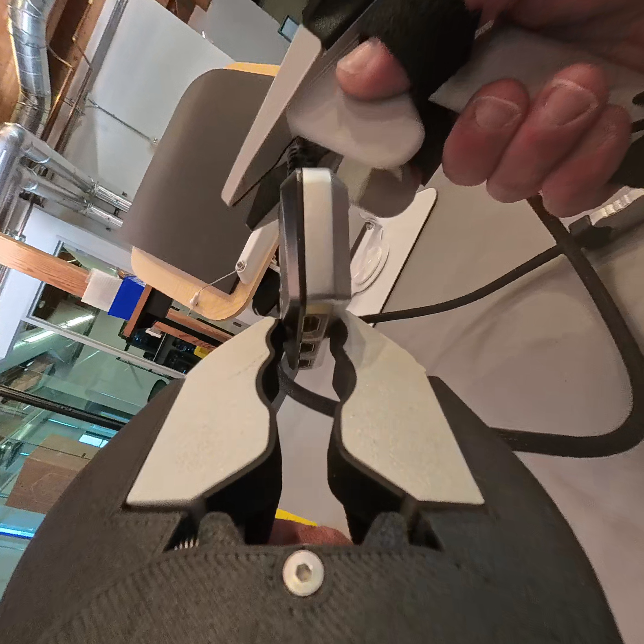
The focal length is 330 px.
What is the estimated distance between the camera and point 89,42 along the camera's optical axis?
3.552m

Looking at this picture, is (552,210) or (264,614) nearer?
(264,614)

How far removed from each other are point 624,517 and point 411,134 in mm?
190

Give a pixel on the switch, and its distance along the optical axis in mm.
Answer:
(315, 247), 92 mm

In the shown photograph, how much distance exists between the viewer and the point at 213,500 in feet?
0.197

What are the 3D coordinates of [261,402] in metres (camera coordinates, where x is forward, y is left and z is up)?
(0.083, 0.016, -0.021)

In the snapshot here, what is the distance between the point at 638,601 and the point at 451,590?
0.536ft

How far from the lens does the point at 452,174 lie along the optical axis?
0.468 ft

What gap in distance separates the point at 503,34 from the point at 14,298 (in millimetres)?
4584

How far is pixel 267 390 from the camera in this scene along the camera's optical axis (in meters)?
0.097

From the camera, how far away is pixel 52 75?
10.342 feet

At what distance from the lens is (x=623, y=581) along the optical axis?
0.463 feet

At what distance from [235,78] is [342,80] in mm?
468

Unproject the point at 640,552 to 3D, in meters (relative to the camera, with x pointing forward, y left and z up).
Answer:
(0.142, -0.136, -0.100)

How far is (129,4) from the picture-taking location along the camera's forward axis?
3861 mm

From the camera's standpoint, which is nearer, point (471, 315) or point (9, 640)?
point (9, 640)

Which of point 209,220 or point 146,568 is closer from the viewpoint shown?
point 146,568

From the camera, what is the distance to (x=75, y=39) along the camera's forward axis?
10.731 ft
